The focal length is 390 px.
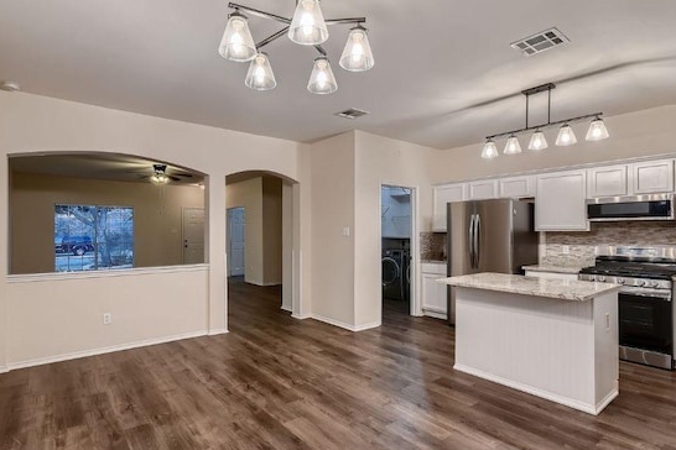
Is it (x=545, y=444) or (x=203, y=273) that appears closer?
(x=545, y=444)

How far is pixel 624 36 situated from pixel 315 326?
13.8 feet

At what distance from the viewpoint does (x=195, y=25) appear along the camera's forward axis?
95.8 inches

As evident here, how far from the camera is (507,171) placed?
5.53 meters

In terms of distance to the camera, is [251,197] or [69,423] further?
[251,197]

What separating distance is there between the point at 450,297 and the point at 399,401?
105 inches

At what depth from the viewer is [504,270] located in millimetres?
4795

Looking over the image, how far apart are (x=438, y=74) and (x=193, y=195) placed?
7.83 metres

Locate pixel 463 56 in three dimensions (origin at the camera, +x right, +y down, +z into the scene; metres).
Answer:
(0.93, -1.26, 2.96)

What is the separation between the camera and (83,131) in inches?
151

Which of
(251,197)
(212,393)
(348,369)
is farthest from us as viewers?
(251,197)

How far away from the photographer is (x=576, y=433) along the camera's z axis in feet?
8.22

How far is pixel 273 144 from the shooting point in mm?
5339

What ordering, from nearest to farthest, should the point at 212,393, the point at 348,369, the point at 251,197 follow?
the point at 212,393 → the point at 348,369 → the point at 251,197

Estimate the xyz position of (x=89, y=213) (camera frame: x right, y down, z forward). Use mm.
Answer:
(-5537, -260, 8410)

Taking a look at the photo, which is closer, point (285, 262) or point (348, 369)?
point (348, 369)

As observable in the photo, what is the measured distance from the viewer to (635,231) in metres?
4.43

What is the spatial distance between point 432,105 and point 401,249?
3179 mm

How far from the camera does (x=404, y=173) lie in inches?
224

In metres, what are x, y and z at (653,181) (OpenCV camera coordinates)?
(3.15, -0.44, 4.03)

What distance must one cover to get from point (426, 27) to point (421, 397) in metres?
2.64

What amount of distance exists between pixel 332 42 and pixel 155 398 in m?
2.97

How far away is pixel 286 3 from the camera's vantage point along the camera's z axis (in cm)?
225
